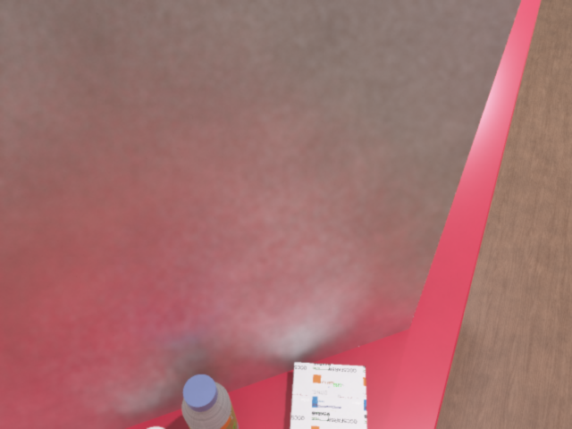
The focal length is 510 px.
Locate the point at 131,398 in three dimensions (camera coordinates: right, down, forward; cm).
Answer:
(-15.5, 18.5, 51.4)

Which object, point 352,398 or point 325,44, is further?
point 352,398

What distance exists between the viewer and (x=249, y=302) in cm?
45.3

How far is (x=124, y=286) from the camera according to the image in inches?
14.78

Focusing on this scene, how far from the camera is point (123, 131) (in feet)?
0.904

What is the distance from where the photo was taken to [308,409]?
21.37 inches

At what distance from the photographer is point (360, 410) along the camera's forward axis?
0.541 m

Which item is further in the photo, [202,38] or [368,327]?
[368,327]

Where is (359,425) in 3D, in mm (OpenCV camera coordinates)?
(77, 220, 531)

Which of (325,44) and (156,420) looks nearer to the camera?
(325,44)

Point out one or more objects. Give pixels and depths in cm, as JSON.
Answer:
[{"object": "bottle", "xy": [207, 405], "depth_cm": 45.8}]

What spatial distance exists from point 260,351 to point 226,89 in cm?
33.2

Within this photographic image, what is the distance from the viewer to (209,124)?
291 millimetres

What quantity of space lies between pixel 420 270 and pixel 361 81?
26.9cm

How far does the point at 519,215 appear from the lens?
1874mm

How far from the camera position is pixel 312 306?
1.633ft

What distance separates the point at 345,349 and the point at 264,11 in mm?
450

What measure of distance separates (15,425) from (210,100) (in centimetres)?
38.7
